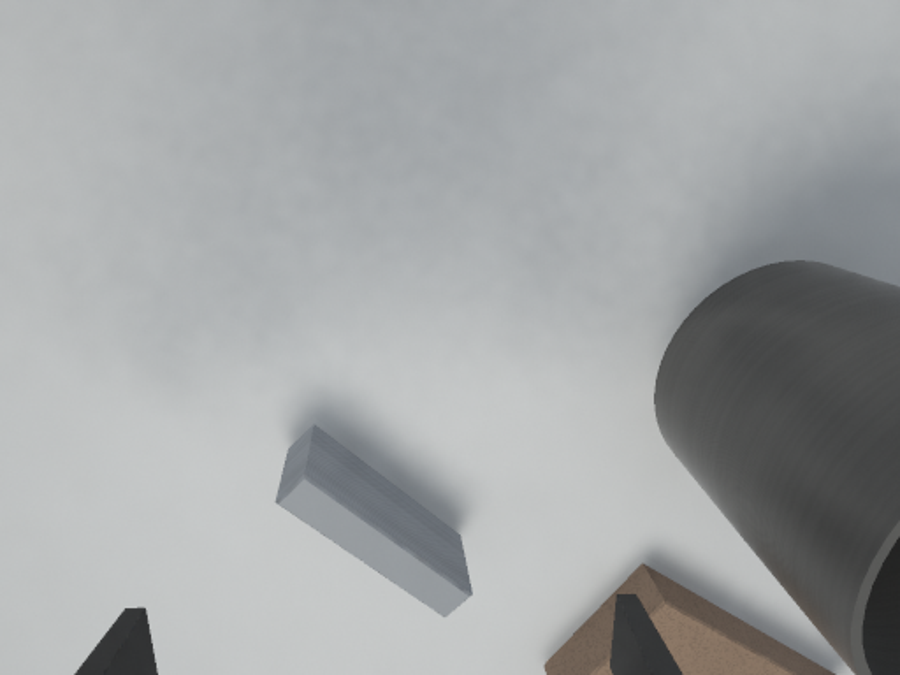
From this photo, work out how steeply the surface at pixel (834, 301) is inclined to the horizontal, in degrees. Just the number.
89
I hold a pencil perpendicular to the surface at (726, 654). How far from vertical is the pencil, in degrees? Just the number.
0
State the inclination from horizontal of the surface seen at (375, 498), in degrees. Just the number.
90
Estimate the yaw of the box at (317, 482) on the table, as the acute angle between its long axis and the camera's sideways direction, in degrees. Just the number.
46
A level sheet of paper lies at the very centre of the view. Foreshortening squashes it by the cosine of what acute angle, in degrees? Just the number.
23
